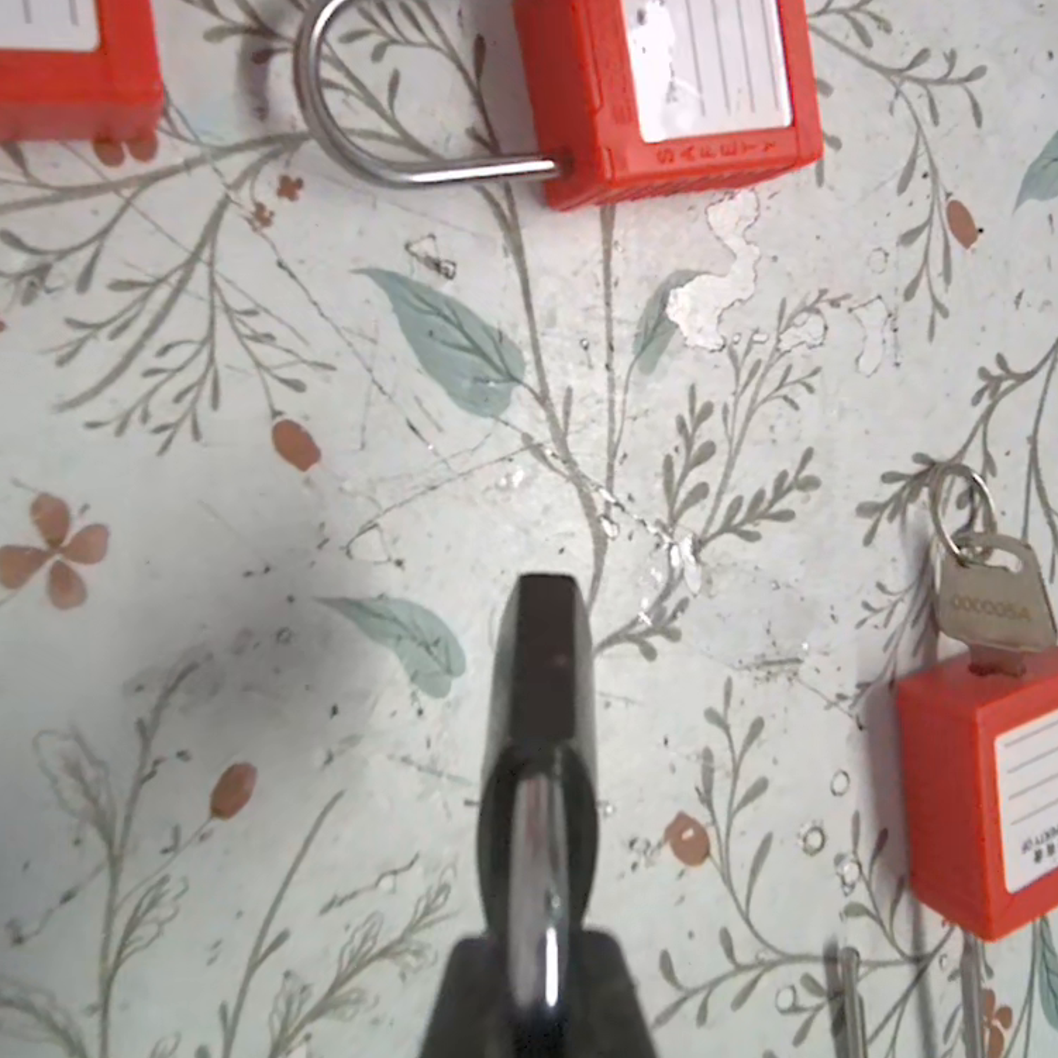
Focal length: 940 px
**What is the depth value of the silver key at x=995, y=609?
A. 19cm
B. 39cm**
A.

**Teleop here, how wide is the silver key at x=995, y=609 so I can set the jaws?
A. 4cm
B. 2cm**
B.

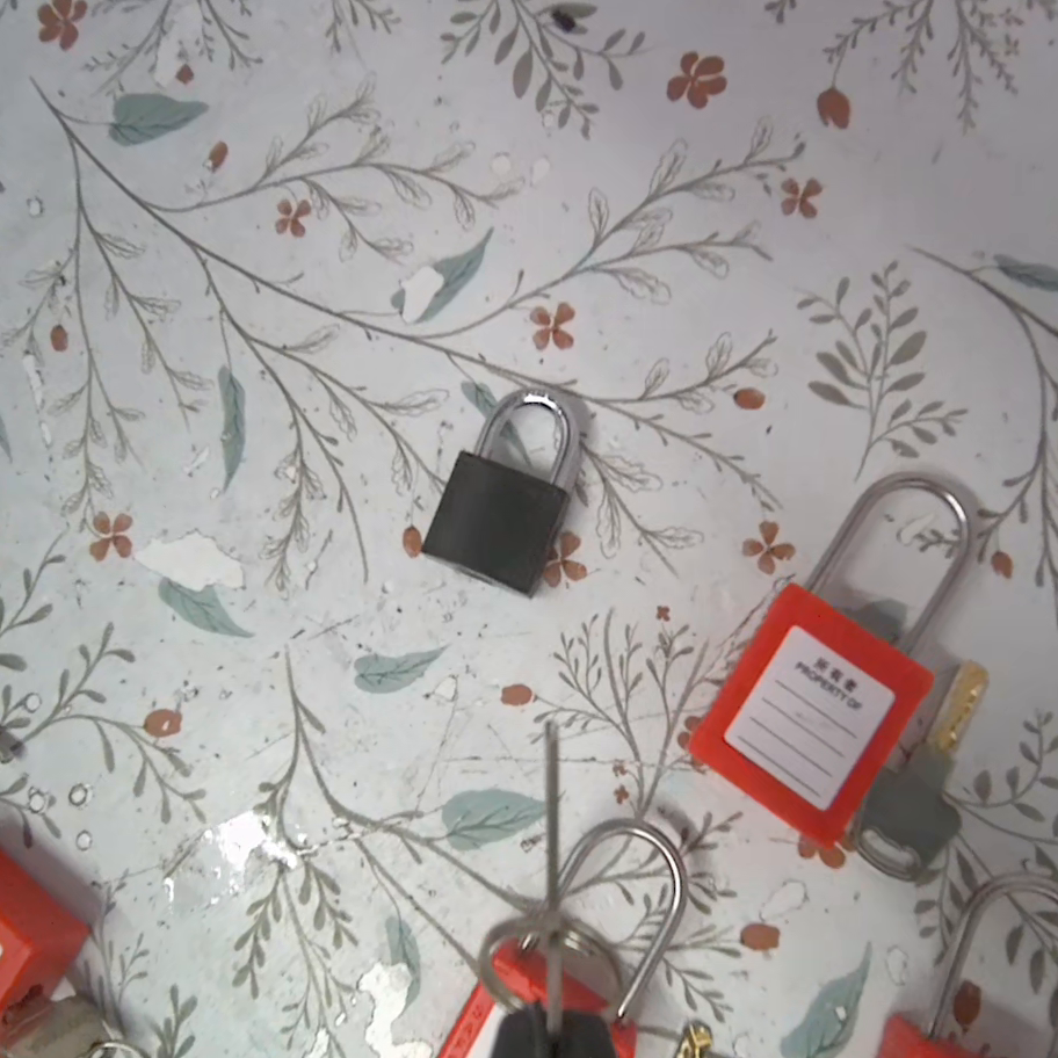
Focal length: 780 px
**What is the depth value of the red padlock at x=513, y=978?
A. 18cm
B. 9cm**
A.

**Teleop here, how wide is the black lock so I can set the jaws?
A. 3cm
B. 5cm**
A.

